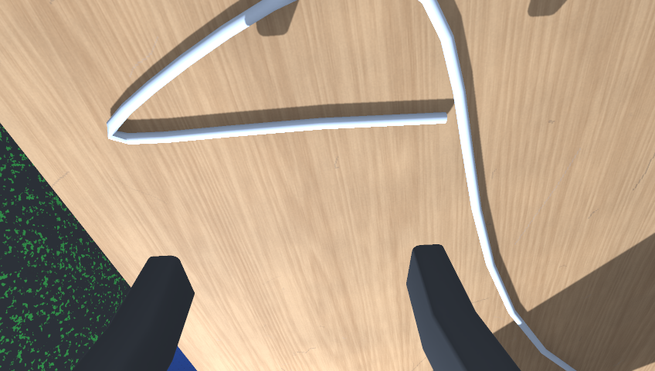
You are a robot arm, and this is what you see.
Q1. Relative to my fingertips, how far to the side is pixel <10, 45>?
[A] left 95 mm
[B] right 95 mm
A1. A

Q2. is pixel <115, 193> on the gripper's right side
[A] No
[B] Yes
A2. A

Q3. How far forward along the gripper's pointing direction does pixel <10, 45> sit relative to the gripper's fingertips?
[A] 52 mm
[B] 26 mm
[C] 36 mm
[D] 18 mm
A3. A

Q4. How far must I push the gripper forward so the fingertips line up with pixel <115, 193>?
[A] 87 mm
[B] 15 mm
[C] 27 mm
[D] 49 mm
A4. D

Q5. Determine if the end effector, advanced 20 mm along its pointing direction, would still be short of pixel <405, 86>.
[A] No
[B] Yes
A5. B

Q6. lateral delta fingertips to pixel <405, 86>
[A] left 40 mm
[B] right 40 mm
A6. B

